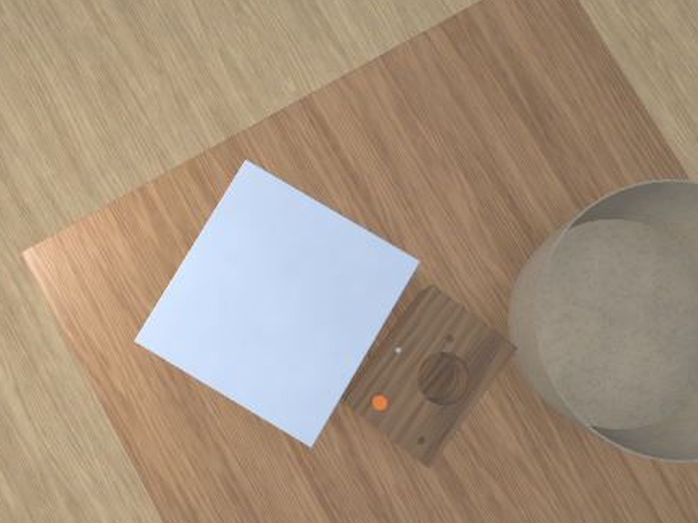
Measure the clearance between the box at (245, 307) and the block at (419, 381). roughly 0.6 cm
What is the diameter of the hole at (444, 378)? roughly 4.8 cm
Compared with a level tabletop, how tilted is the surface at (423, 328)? roughly 0 deg
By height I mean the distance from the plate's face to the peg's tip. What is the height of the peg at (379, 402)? roughly 0.7 cm
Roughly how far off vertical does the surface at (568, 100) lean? roughly 90 deg
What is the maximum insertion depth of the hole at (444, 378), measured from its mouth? roughly 7.4 cm
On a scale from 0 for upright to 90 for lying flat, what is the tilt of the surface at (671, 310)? roughly 90 deg
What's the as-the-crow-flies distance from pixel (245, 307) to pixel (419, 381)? roughly 20.4 cm
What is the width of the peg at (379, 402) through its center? roughly 1.3 cm
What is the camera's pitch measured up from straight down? roughly 8 deg
